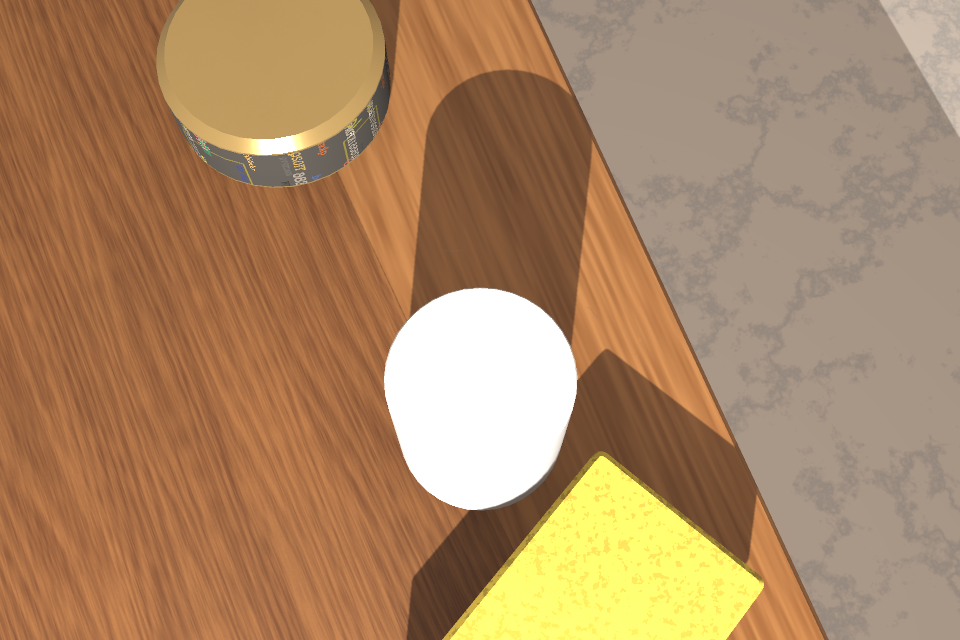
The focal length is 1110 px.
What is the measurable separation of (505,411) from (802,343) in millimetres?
969

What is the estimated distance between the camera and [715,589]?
351 millimetres

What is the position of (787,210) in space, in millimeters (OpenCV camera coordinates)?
(356, -127, 1287)

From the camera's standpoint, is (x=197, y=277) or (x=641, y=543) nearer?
(x=641, y=543)

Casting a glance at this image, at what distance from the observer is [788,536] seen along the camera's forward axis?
1.165 metres

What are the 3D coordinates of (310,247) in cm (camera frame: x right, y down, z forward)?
(-6.4, -2.7, 42.1)

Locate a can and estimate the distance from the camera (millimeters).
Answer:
(275, 85), 404 millimeters

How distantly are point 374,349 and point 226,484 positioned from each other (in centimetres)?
7.1

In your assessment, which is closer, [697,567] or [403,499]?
[697,567]

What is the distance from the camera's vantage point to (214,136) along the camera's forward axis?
1.310 feet

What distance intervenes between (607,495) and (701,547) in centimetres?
3.4

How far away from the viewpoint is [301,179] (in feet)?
1.380

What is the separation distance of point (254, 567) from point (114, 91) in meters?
0.199

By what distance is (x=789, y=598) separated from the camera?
379 millimetres

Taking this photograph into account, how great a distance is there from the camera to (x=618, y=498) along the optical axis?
0.361 m

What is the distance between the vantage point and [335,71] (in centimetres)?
40.6

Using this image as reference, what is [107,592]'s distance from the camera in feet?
1.245
